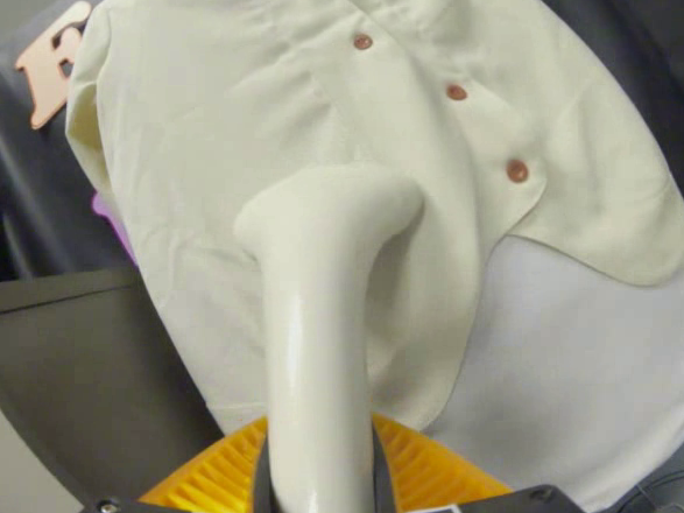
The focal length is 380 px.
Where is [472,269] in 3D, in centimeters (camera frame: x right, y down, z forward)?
(7.9, 0.9, 22.1)

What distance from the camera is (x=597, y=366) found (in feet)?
0.711

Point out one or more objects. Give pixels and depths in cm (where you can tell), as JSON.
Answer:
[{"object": "cream button shirt", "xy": [294, 116], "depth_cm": 23.7}, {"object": "white board", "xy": [585, 372], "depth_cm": 21.8}, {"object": "garment steamer", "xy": [317, 350]}]

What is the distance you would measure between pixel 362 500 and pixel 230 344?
16.1 centimetres

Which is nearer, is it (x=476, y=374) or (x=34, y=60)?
(x=476, y=374)

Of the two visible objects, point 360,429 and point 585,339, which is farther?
point 585,339

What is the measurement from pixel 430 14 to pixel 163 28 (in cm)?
22.9

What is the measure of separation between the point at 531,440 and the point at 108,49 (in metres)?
0.521

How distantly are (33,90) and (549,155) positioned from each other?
1.005 metres

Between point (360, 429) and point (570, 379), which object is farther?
point (570, 379)

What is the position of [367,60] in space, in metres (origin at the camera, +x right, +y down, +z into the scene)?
(0.020, -0.159, 0.237)

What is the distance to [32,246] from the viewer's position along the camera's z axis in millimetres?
605

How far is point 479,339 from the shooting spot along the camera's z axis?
0.230 metres

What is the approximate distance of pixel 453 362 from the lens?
22.3 centimetres

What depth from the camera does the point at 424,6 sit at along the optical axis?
24.3 centimetres

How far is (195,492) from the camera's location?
0.266 feet

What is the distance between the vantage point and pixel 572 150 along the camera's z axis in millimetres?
225

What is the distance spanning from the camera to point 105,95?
257mm
